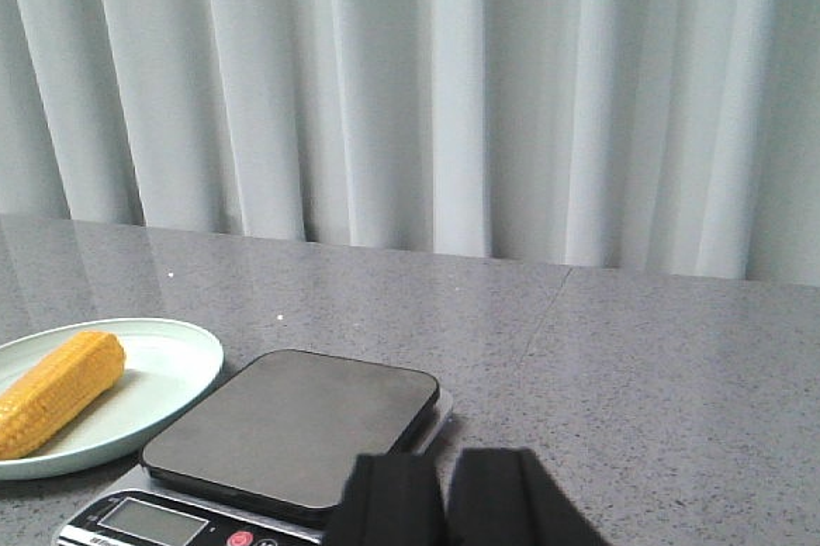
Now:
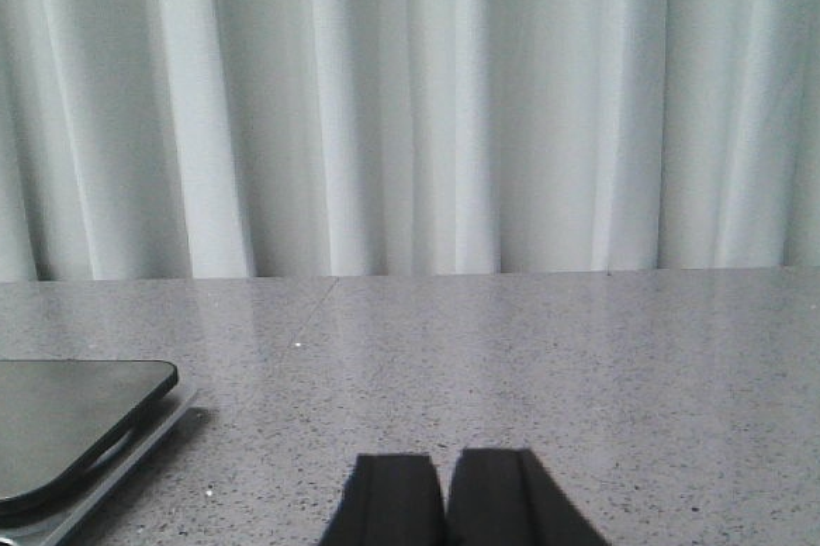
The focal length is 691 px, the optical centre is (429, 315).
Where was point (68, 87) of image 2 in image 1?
[343, 73]
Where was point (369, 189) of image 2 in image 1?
[614, 179]
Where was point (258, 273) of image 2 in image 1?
[493, 251]
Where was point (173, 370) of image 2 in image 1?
[436, 385]
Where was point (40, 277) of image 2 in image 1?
[306, 237]
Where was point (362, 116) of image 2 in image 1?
[617, 105]
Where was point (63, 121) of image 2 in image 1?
[336, 102]
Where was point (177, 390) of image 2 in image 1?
[439, 403]
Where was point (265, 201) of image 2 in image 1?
[507, 183]
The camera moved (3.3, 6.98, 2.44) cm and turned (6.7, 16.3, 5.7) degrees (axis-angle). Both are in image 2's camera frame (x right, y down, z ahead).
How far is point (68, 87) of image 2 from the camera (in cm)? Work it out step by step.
Same point in image 1: (343, 73)
Lens distortion: small
Without the rotation = (343, 73) rotated by (-6.7, -16.3, -5.7) degrees = (115, 165)
Disparity in y = 165 − 87 = 78 px
Pixels from centre = 165 − 315 = -150 px
Depth = (focal length × move down − pixels from centre × move ahead) / disparity = (691 × 6.98 − (-150) × 2.44) / 78 = (4823.18 − (-366)) / 78 = 5189.18 / 78 = 66.5 cm
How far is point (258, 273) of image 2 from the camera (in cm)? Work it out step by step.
Same point in image 1: (493, 251)
Lens distortion: small
Without the rotation = (493, 251) rotated by (-6.7, -16.3, -5.7) degrees = (292, 336)
Disparity in y = 336 − 273 = 63 px
Pixels from centre = 336 − 315 = 21 px
Depth = (focal length × move down − pixels from centre × move ahead) / disparity = (691 × 6.98 − 21 × 2.44) / 63 = (4823.18 − 51.24) / 63 = 4771.94 / 63 = 75.7 cm
